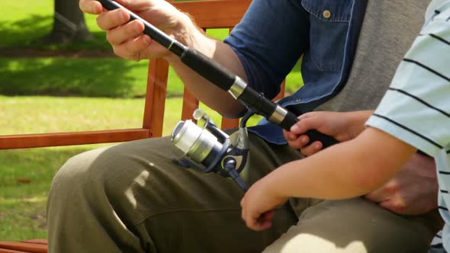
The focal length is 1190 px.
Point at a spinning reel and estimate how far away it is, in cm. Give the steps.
Location: (212, 147)
Endpoints: (172, 130), (246, 161)
Size in the image = √((246 − 172)² + (161 − 130)²) = 80 px
Physical size ≈ 11.7 cm
Depth = focal length × physical size ÷ size in the image = 1190 × 11.7 ÷ 80 = 174.0 cm
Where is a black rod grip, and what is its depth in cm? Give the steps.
Location: (208, 68)
Endpoints: (184, 52), (233, 84)
Size in the image = √((233 − 184)² + (84 − 52)²) = 59 px
Physical size ≈ 8.4 cm
Depth = focal length × physical size ÷ size in the image = 1190 × 8.4 ÷ 59 = 169.4 cm
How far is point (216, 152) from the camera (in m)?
1.73
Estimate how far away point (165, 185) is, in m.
1.76
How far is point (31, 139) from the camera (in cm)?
228.1
